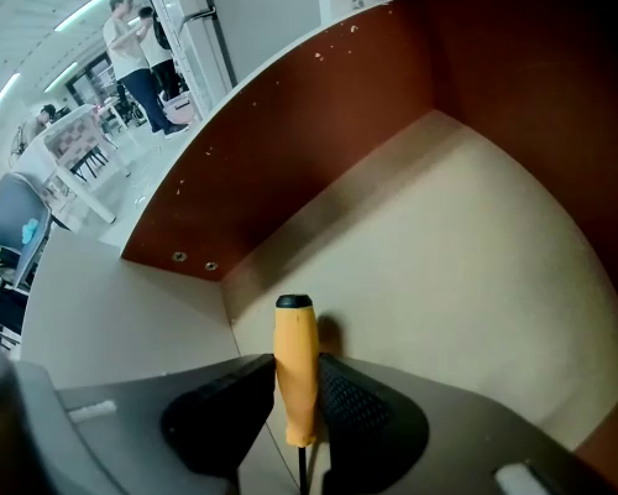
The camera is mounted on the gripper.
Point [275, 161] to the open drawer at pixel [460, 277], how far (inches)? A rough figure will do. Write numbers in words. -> Five inches
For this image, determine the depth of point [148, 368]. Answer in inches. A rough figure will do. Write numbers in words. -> Three inches
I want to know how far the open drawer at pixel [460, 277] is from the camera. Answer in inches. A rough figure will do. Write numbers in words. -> Four inches
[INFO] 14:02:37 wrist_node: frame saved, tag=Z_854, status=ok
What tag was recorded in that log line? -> The recorded tag was Z_854.
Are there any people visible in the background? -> Yes, there are people in the background.
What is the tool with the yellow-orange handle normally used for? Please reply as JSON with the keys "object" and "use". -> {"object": "screwdriver", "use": "tightening and loosening screws"}
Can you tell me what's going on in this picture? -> A gripper with black fingertips is around the handle of a yellow-orange tool in an open wooden compartment, with people standing in a bright room in the background.
